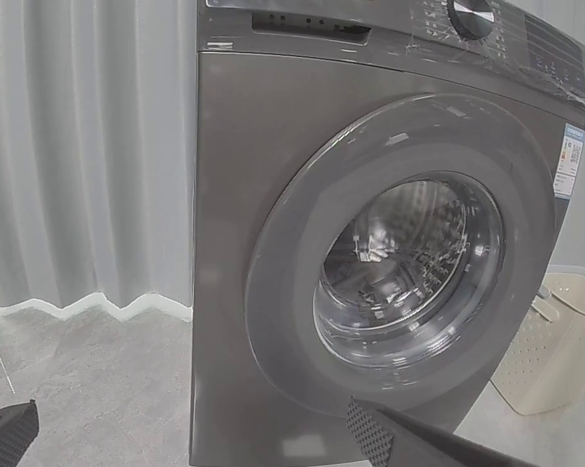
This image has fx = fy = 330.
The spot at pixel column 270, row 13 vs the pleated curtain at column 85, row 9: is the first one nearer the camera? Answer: yes
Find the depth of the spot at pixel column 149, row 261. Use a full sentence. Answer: The distance from the camera to the spot at pixel column 149, row 261 is 94.2 centimeters.
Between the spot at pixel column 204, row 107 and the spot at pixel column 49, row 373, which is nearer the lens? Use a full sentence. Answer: In the depth comparison of the spot at pixel column 49, row 373 and the spot at pixel column 204, row 107, the closer one is the spot at pixel column 204, row 107.
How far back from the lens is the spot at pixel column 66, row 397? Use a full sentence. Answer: The depth of the spot at pixel column 66, row 397 is 60.8 centimeters.
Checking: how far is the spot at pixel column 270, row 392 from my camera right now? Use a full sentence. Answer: Looking through the camera, the spot at pixel column 270, row 392 is about 48.8 centimeters away.
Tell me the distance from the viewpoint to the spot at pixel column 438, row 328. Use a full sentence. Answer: The distance between the camera and the spot at pixel column 438, row 328 comes out to 54.8 centimeters.
